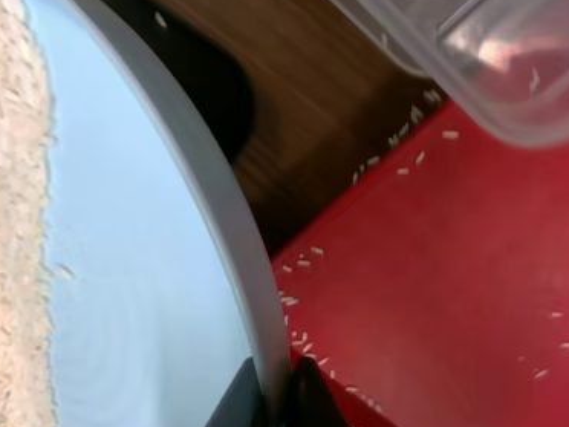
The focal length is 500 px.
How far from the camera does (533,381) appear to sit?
29.9cm

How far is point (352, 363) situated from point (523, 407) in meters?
0.118

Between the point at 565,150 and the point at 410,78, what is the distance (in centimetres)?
8.4

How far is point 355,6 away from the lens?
0.203 m

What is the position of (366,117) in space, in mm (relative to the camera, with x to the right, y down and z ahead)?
(37, -44, 225)

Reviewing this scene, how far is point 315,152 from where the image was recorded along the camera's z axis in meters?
0.232

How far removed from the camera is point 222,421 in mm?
68

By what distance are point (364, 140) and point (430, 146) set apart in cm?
3.0

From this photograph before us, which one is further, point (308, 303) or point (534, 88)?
point (308, 303)

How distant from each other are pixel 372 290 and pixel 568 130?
121mm

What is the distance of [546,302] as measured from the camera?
0.272 m

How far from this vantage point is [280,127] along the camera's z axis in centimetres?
22.6

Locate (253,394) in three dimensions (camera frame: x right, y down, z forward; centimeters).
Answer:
(-0.5, 2.7, 7.6)

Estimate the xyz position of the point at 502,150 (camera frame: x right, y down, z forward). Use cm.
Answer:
(10.2, -2.9, 23.1)

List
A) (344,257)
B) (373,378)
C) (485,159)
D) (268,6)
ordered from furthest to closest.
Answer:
(373,378) > (344,257) > (485,159) > (268,6)

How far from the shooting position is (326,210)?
241mm

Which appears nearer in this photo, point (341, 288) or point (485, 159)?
point (485, 159)

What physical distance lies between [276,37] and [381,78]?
0.049 metres

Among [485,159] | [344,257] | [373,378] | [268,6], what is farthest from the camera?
[373,378]

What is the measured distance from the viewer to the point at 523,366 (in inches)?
11.55

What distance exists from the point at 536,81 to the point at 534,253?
0.090 meters

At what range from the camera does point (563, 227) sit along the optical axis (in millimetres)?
251

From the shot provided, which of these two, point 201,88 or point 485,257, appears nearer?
point 201,88
